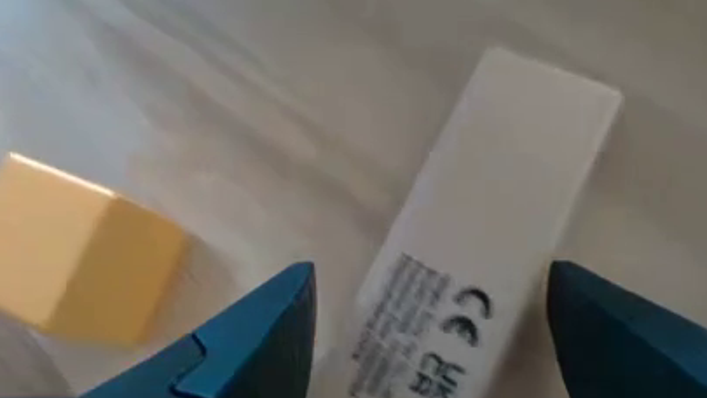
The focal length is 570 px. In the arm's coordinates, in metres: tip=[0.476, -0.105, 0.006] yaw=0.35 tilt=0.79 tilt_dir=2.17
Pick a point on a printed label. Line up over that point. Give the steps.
Printed label: pixel (421, 330)
Where the gripper would land: (442, 290)
Error right in the picture: about -0.004 m
Error up in the picture: about -0.008 m
Picture right, in the arm's axes = (cos(yaw), sin(yaw)) = (cos(0.35), sin(0.35)) = (0.939, 0.343)
Picture up, in the arm's axes = (-sin(yaw), cos(yaw)) = (-0.343, 0.939)
Move = error right * picture right + error up * picture up = -0.004 * (0.939, 0.343) + (-0.008) * (-0.343, 0.939) = (-0.001, -0.009) m
Goal = tip + move = (0.476, -0.105) + (-0.001, -0.009) = (0.475, -0.114) m
Length of the move = sqrt((-0.001)^2 + (-0.009)^2) = 0.009 m
Lined up to begin with (within 0.02 m)? 0.009 < 0.02, so yes
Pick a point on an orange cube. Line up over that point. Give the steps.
Orange cube: pixel (68, 250)
Where the gripper would land: (442, 290)
Error right in the picture: about -0.068 m
Error up in the picture: about 0.006 m
Picture right, in the arm's axes = (cos(yaw), sin(yaw)) = (cos(0.35), sin(0.35)) = (0.939, 0.343)
Picture up, in the arm's axes = (-sin(yaw), cos(yaw)) = (-0.343, 0.939)
Move = error right * picture right + error up * picture up = -0.068 * (0.939, 0.343) + 0.006 * (-0.343, 0.939) = (-0.066, -0.018) m
Goal = tip + move = (0.476, -0.105) + (-0.066, -0.018) = (0.410, -0.123) m
Length of the move = sqrt((-0.066)^2 + (-0.018)^2) = 0.068 m
Lined up to begin with (within 0.02 m)? 0.068 >= 0.02, so no
